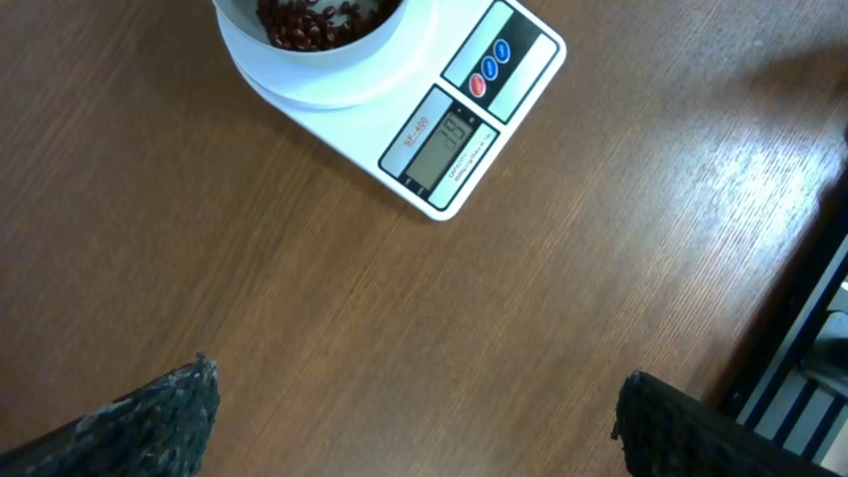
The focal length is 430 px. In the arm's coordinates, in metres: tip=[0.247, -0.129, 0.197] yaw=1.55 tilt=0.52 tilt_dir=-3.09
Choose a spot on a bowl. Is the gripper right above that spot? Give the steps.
Bowl: pixel (349, 54)
Where the gripper would land: (436, 304)
Error right in the image ~ -0.049 m
Error up in the image ~ 0.148 m
Image right, in the arm's axes = (cos(yaw), sin(yaw)) = (cos(1.55), sin(1.55)) = (0.021, 1.000)
Image up, in the arm's axes = (-sin(yaw), cos(yaw)) = (-1.000, 0.021)
Move = error right * image right + error up * image up = -0.049 * (0.021, 1.000) + 0.148 * (-1.000, 0.021) = (-0.149, -0.046) m
Target = tip + move = (0.247, -0.129) + (-0.149, -0.046) = (0.098, -0.175) m
Length of the move = sqrt((-0.149)**2 + (-0.046)**2) = 0.156 m
Lined up (within 0.02 m)? 0.156 >= 0.02, so no
